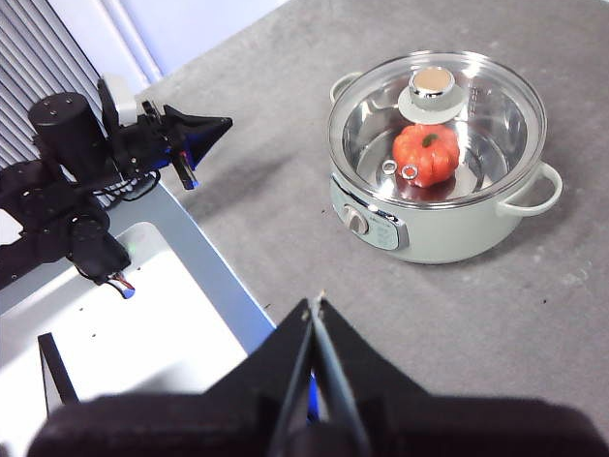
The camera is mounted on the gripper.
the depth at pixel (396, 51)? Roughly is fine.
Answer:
Around 777 millimeters
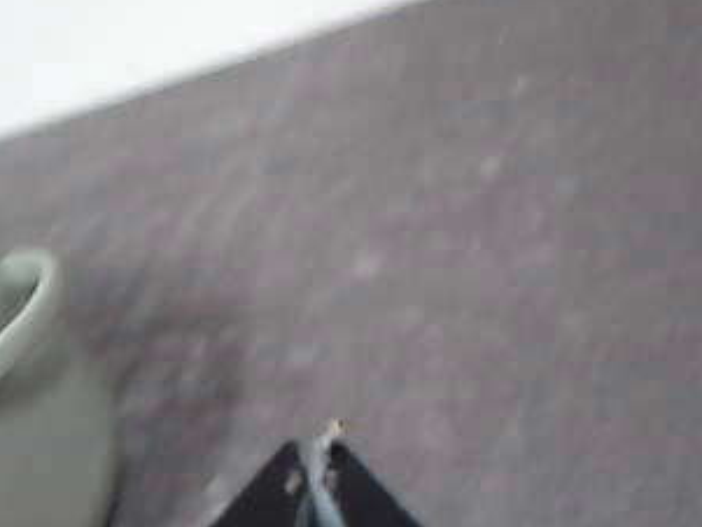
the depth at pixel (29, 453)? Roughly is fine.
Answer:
Around 362 millimeters
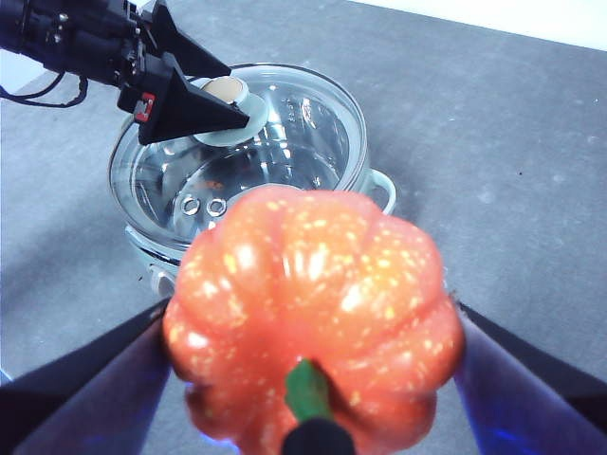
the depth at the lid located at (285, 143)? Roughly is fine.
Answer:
Around 498 millimeters
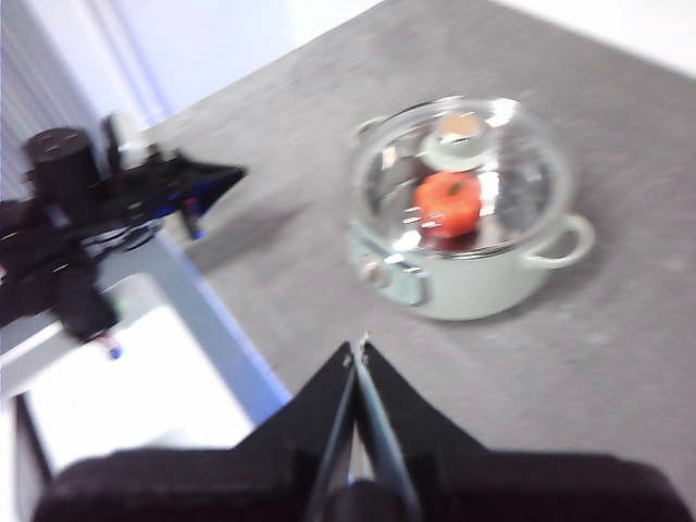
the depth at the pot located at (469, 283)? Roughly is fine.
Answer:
Around 488 millimeters
